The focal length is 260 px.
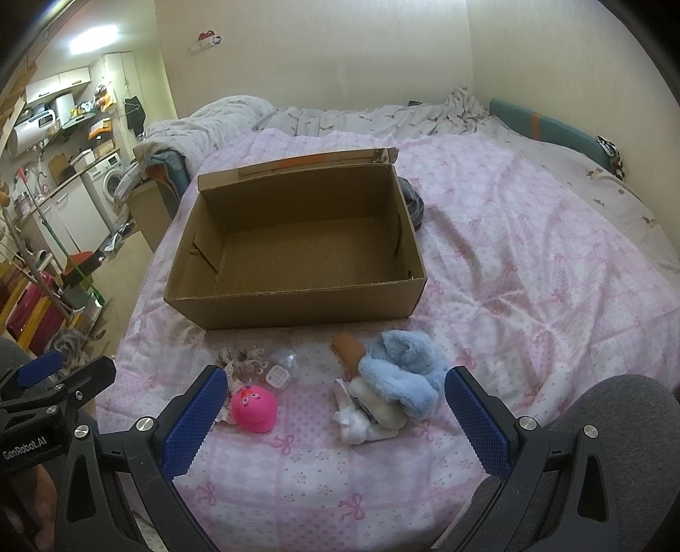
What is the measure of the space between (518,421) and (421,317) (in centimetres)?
25.6

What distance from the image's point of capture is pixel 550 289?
0.938 feet

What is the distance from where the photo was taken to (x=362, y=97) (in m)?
1.36

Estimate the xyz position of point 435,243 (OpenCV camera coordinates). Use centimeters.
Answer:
(15.9, -8.4, 40.2)

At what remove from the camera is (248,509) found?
15.9cm

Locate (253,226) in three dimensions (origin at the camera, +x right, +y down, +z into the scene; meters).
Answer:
(-0.140, -0.114, 0.411)

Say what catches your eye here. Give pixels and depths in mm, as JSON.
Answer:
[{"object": "fluffy blue cloth", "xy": [404, 369], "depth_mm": 211}, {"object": "pink round toy", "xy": [254, 407], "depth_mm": 213}, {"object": "brown cylinder", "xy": [349, 350], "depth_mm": 265}, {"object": "empty cardboard box", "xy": [297, 251], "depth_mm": 389}]

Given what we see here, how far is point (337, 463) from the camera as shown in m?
0.19

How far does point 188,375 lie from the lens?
272mm

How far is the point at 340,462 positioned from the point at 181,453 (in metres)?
0.17

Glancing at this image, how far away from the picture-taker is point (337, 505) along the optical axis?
0.535 ft

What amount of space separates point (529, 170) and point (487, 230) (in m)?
0.53

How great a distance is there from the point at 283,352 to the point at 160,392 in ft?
0.58

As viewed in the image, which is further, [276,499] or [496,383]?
[496,383]

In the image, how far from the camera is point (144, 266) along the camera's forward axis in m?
1.42

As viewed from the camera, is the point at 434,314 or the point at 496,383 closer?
the point at 496,383

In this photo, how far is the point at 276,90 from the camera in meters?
1.29
